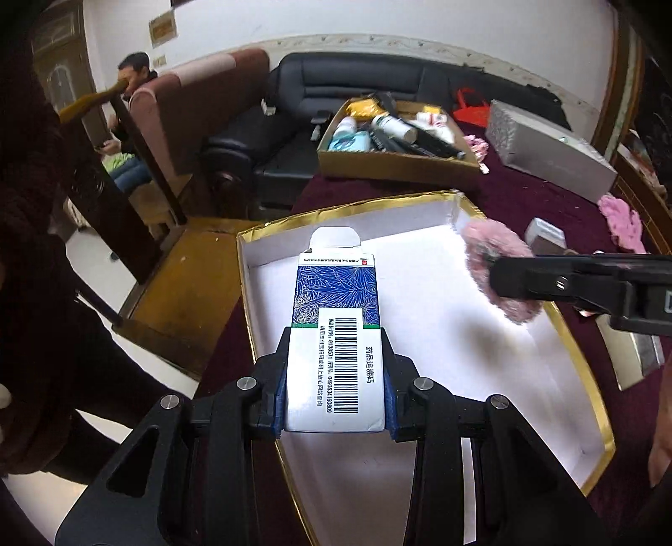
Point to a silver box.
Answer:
[550, 156]

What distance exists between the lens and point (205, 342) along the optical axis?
47.9cm

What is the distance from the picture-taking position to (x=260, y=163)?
1.066m

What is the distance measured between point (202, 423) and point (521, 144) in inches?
21.44

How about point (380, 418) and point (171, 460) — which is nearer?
point (171, 460)

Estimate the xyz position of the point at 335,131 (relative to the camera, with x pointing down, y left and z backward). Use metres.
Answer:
(-0.212, -0.004, -0.343)

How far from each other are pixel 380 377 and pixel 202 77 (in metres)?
1.329

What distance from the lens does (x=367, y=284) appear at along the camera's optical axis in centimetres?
10.4

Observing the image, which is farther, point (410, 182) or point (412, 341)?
point (410, 182)

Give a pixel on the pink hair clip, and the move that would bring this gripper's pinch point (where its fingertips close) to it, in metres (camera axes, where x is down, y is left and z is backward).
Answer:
[483,248], offset (-0.047, -0.071, 0.024)

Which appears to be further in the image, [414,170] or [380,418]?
[414,170]

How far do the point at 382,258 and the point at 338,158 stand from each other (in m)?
0.140

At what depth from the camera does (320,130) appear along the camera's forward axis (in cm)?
117.4

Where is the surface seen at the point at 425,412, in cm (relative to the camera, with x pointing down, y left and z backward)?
(4.2, -2.8, -6.7)

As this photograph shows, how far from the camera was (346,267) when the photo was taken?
10.8 cm

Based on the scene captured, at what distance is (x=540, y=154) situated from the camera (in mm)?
325

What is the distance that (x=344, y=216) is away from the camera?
0.752ft

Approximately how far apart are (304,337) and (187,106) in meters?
1.231

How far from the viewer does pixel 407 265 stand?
9.14 inches
